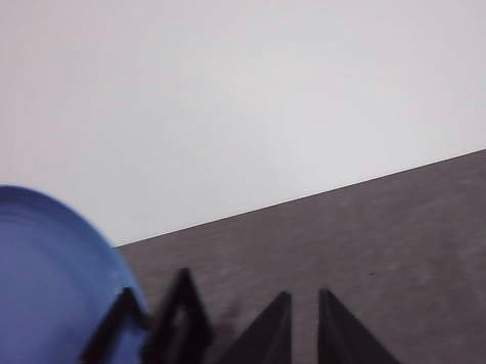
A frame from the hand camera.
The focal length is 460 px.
Question: Are my finger tips less than 7 in off from the blue plate at (29, 301)? Answer yes or no.
Answer: no

